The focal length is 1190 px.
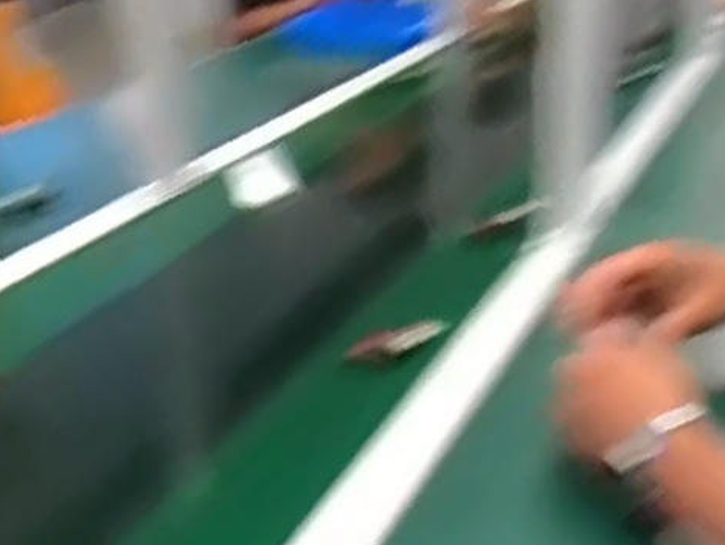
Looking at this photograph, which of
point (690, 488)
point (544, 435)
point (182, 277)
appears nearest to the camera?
point (690, 488)

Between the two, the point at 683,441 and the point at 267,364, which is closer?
the point at 683,441

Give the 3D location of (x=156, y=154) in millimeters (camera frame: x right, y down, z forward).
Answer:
(-249, -142, 1455)

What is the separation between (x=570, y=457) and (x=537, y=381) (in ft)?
0.279

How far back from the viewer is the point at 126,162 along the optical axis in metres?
1.451

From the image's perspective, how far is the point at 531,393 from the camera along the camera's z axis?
74.6cm

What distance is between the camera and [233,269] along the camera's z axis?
1.401 meters

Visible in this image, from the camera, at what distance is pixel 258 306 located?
1424mm

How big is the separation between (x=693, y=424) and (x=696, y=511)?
0.153 feet

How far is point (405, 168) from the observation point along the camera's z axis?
6.511 feet

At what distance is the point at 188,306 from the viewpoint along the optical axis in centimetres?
137.7

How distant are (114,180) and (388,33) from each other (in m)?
0.618

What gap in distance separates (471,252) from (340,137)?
0.918m

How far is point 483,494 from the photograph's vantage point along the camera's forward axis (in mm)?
768

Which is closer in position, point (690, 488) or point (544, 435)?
point (690, 488)

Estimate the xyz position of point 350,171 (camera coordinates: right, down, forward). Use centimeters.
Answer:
(-2.1, -17.3, 206.2)

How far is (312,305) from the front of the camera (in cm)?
146.1

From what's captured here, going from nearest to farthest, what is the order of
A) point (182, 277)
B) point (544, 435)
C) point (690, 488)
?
1. point (690, 488)
2. point (544, 435)
3. point (182, 277)

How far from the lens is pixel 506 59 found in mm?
2047

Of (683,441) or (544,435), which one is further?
(544,435)

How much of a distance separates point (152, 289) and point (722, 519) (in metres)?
0.864

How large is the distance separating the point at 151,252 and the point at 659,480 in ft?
2.924

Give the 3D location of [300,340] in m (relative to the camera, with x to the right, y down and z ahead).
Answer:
(-0.076, 0.084, 1.458)
